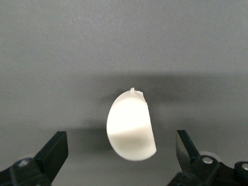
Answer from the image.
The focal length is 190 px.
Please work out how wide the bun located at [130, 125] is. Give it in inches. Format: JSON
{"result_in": 1.6}
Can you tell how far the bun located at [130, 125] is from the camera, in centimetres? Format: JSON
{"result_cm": 16.1}
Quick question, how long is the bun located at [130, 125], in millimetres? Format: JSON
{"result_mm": 63}
